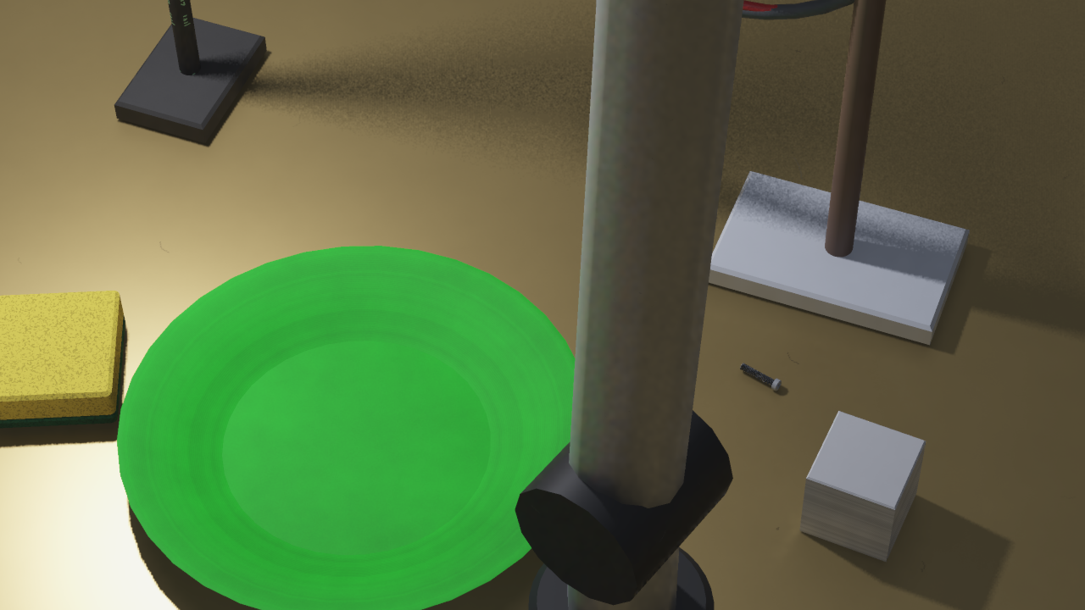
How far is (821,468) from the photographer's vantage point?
3.877 feet

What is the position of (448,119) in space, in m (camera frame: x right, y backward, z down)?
(-0.054, -1.404, -0.108)

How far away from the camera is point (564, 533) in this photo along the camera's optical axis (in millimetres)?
1060

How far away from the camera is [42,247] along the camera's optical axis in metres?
1.342

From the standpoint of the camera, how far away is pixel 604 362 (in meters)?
0.970

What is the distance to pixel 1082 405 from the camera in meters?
1.264

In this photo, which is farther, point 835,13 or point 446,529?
point 835,13

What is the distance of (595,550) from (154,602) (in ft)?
0.844

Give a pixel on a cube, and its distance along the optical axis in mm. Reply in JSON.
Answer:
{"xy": [862, 485], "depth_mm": 1175}

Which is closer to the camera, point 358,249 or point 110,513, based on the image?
point 110,513

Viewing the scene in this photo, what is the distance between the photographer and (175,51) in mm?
1421

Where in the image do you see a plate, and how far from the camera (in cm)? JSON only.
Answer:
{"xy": [346, 429], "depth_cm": 125.2}

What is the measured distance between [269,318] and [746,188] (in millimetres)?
274

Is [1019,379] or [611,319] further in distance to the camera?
[1019,379]

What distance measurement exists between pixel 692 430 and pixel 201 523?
0.279m

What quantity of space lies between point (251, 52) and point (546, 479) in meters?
0.464

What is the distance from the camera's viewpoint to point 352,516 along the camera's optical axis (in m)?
1.217

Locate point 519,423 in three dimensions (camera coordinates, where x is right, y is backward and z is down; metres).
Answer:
(-0.012, -1.248, 0.061)

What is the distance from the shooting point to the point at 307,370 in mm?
1278
